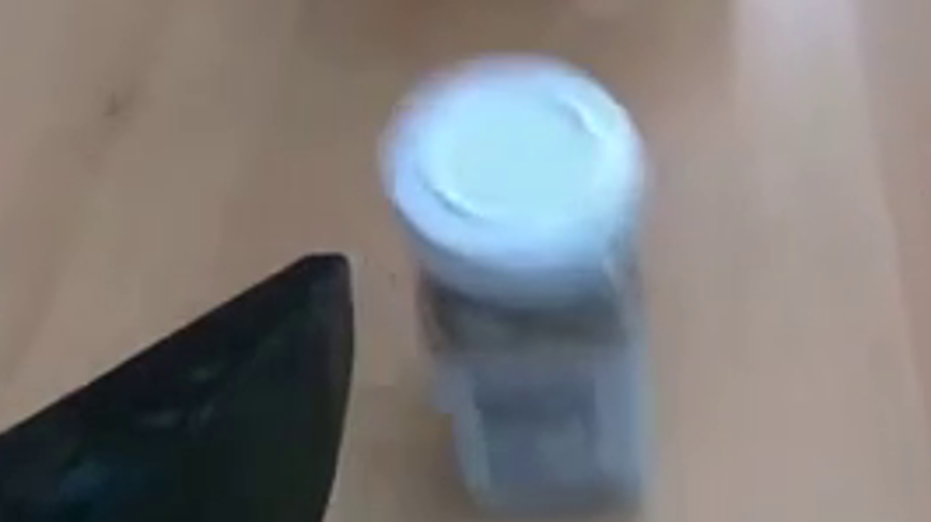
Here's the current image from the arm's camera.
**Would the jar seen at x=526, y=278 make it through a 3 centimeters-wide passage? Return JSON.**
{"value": false}

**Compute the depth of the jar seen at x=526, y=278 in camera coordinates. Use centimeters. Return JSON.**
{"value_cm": 20.1}

